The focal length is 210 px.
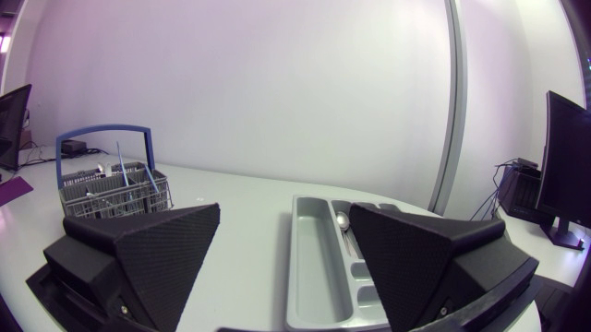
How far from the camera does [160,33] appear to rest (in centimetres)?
70.1

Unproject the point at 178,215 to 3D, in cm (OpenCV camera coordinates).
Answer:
(-3.8, 2.1, 6.5)

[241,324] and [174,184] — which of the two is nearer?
[241,324]

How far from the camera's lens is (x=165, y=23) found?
27.24 inches

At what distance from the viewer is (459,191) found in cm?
79.7

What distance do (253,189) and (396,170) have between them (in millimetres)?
594

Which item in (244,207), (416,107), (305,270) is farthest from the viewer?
(416,107)

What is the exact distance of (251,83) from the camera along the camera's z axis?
752 millimetres

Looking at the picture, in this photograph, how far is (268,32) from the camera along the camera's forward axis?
710 mm

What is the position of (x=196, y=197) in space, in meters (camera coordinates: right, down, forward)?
(-0.258, 0.121, 0.550)

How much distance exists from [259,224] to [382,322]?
0.344 meters

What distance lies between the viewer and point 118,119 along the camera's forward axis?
0.780 m

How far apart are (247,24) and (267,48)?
137 millimetres

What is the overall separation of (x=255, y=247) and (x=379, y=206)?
12.96 inches

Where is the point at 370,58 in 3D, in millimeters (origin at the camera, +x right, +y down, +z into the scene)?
(332, -384, 723)

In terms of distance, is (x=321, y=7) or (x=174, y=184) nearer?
(x=174, y=184)

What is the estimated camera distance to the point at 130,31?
0.691 m

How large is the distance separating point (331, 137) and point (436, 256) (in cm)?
76.4

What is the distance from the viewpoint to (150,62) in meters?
0.728

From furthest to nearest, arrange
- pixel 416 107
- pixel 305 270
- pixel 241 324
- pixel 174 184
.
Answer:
pixel 416 107, pixel 174 184, pixel 305 270, pixel 241 324

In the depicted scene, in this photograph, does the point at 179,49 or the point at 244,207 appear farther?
the point at 179,49

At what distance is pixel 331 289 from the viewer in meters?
0.276

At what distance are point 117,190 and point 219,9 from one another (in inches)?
31.15
